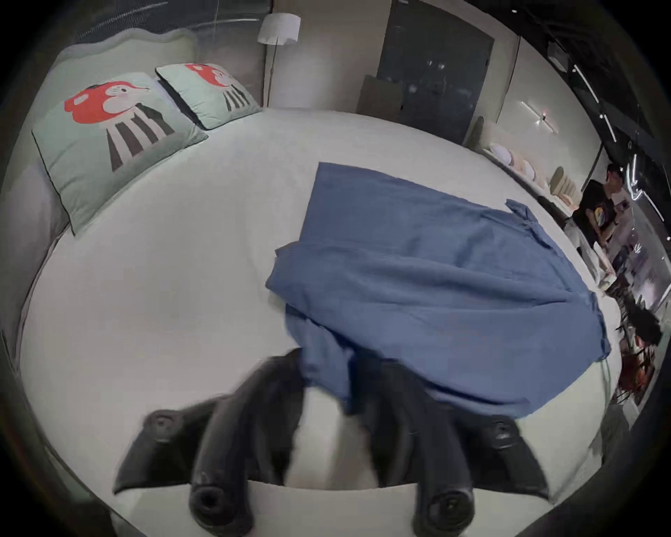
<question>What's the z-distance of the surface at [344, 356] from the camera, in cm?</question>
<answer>approximately 10.5 centimetres</answer>
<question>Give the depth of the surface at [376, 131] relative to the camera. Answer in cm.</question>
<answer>approximately 58.4 centimetres</answer>
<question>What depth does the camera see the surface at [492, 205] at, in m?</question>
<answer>approximately 0.334 metres</answer>
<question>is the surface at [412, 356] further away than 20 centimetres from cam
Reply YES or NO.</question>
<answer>NO</answer>
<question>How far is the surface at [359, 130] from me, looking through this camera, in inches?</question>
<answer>approximately 21.3 inches</answer>
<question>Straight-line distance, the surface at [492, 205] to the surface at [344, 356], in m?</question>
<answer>approximately 0.450 metres</answer>
